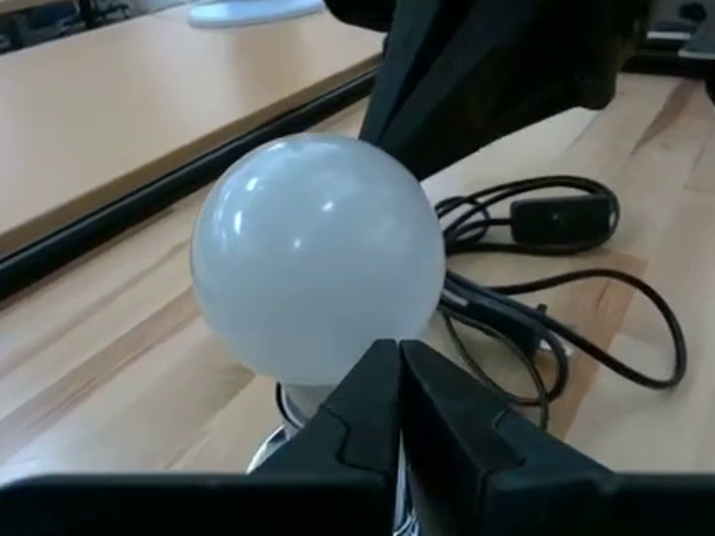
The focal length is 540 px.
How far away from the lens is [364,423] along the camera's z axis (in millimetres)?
69

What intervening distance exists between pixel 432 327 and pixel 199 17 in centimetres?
93.7

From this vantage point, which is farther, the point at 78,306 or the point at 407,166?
the point at 78,306

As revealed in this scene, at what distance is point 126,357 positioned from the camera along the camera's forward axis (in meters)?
0.290

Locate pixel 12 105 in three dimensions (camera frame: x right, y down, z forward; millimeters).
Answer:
(-456, -214, 696)

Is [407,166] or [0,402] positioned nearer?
[407,166]

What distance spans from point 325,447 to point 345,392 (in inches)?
0.67

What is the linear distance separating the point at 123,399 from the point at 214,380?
4.6 centimetres

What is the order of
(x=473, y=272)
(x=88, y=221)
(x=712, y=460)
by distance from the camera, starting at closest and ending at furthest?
1. (x=712, y=460)
2. (x=473, y=272)
3. (x=88, y=221)

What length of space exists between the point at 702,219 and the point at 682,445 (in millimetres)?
187

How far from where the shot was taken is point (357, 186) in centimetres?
12.4

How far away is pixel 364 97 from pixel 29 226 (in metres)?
0.361

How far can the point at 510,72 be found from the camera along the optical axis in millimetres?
149

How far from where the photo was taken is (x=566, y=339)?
0.857 feet

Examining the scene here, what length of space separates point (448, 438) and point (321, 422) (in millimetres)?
17

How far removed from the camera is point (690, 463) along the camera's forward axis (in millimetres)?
211

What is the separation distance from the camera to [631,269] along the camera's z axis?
312mm

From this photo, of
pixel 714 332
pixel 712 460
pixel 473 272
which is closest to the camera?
pixel 712 460

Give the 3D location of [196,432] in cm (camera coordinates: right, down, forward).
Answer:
(-7.4, 7.6, 24.6)

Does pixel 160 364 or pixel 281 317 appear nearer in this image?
pixel 281 317

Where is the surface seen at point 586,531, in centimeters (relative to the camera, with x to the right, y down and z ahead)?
(1.7, 2.0, 4.0)

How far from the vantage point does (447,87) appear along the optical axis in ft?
0.463

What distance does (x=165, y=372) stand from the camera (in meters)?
0.279
